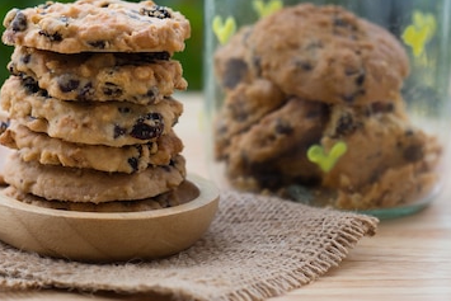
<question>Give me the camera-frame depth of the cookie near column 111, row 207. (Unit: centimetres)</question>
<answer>59.6</answer>
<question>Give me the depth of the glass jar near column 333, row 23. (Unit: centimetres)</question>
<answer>65.6</answer>
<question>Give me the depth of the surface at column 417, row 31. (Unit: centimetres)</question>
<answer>67.6</answer>
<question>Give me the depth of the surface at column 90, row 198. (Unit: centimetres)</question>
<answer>59.2</answer>
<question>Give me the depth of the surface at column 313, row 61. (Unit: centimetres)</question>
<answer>64.6</answer>
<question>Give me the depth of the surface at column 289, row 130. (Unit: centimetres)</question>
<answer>65.1</answer>
